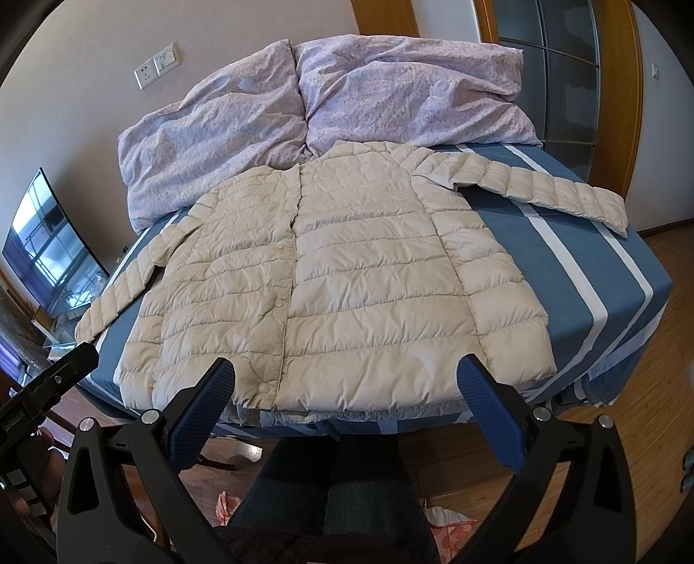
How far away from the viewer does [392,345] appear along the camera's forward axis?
0.724ft

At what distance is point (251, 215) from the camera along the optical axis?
441 millimetres

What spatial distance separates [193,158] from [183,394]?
725 millimetres

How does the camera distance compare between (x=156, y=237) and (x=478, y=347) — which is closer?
(x=478, y=347)

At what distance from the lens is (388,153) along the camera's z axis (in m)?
0.519

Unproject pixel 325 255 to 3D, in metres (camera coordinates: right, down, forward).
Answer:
(-0.025, -0.030, 0.312)

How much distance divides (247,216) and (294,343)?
0.946 feet

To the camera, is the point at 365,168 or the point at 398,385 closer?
the point at 398,385

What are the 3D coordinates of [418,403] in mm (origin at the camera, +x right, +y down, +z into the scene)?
(56, 96, 189)

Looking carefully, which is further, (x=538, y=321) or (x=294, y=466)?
(x=294, y=466)

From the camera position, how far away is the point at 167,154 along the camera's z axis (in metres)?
0.573

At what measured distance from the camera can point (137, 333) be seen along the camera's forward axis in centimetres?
30.3

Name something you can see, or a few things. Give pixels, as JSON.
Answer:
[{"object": "wooden floor", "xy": [659, 405]}]

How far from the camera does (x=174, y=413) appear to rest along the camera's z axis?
0.068 metres

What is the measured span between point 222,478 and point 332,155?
1.217 metres

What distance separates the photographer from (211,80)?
0.479 m

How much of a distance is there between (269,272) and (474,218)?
267 millimetres

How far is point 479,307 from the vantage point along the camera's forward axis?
8.81 inches
